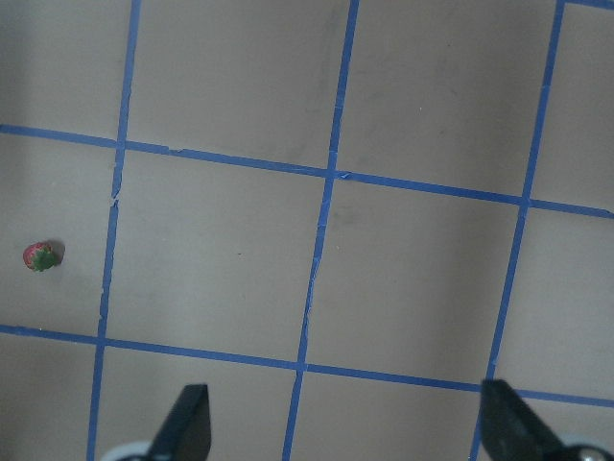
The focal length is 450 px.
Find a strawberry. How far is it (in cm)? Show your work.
Pixel: (39, 258)
Edge pixels: (33, 244), (45, 269)
Span in pixels = sqrt((45 - 33)**2 + (269 - 244)**2) = 28 px
Actual span ~ 3.2 cm
Distance from the camera = focal length * actual span / span in pixels = 450 * 3.2 / 28 = 51.4 cm
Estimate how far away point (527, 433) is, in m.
0.11
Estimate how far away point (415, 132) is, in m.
0.52
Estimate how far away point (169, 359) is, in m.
0.55
